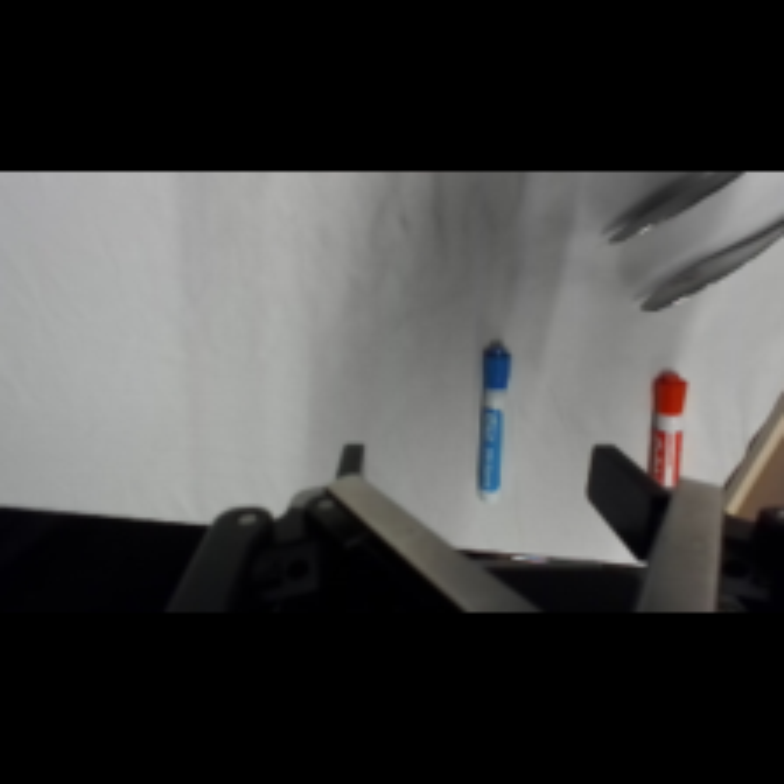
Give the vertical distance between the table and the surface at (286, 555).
About 9.0 inches
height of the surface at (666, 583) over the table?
About 9.7 inches
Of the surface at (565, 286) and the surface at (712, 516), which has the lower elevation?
The surface at (565, 286)
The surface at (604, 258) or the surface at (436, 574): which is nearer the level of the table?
The surface at (604, 258)
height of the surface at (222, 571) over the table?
About 9.6 inches
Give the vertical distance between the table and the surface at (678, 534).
About 9.1 inches
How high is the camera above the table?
About 12.1 inches
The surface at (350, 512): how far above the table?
About 8.8 inches
